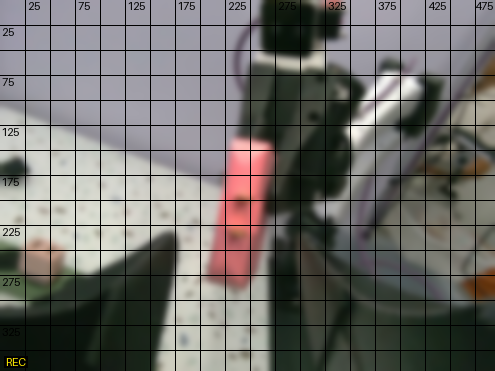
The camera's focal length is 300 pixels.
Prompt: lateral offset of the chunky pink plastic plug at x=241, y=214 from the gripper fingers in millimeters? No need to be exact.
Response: 4 right

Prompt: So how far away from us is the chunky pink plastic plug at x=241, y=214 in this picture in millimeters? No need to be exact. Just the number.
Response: 120

